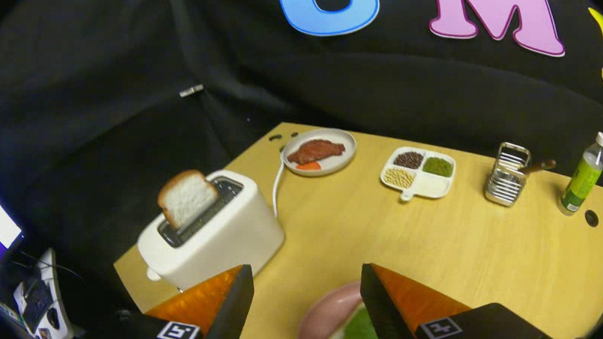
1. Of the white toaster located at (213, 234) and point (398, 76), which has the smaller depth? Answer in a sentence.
The white toaster located at (213, 234) is closer.
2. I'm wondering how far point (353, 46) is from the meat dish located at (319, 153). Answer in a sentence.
I get 0.348 meters.
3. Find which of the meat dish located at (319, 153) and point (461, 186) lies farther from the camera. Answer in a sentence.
I think the meat dish located at (319, 153).
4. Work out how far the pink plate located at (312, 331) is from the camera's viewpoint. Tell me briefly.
Looks like 0.280 meters.
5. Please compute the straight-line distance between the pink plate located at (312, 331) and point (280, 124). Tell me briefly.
Roughly 0.784 meters.
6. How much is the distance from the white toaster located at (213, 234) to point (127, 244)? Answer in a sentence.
That's roughly 0.841 meters.
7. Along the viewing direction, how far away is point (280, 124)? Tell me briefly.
Depth: 0.908 meters.
